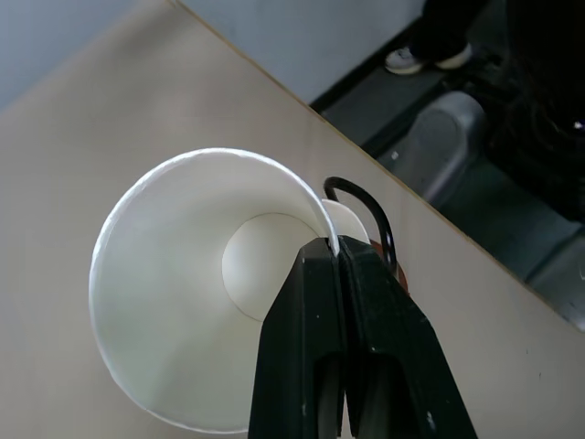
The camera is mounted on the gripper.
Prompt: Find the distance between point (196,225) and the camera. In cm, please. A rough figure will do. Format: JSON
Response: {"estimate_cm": 13}

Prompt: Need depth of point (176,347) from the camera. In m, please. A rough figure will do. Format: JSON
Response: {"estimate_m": 0.12}

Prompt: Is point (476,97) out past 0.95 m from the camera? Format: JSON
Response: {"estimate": false}

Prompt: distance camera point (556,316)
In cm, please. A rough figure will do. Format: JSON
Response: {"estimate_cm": 24}

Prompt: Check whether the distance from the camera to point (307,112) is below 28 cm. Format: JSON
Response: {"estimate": false}

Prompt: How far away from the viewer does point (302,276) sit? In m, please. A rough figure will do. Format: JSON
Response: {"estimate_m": 0.07}

